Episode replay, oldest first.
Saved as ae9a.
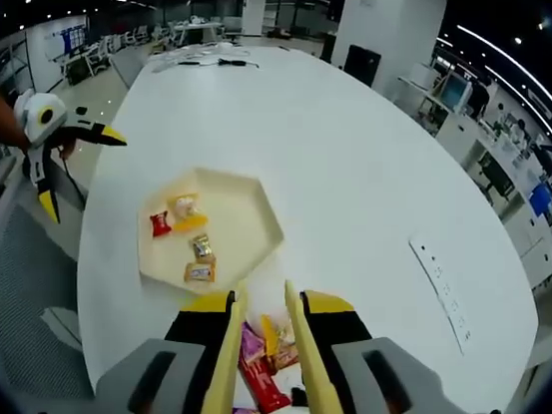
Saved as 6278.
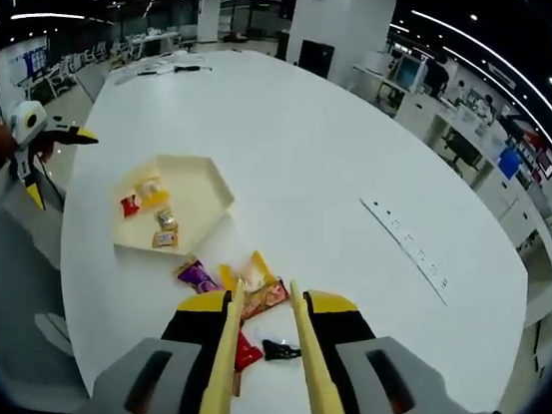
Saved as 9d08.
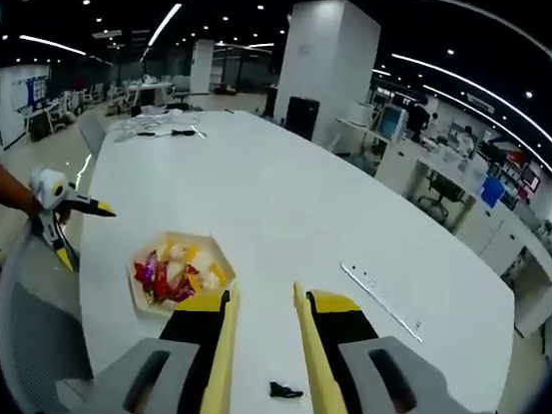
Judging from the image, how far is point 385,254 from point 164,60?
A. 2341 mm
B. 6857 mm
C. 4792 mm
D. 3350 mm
B. 6857 mm
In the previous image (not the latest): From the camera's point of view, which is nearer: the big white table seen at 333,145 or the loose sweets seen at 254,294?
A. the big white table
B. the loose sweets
B. the loose sweets
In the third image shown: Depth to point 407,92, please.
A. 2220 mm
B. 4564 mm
B. 4564 mm
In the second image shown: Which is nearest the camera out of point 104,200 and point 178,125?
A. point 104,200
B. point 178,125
A. point 104,200
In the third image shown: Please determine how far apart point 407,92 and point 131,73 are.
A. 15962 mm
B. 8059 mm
B. 8059 mm
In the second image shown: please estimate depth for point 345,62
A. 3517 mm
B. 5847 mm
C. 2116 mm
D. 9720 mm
C. 2116 mm
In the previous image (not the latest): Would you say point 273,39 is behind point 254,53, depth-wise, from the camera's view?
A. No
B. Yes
B. Yes
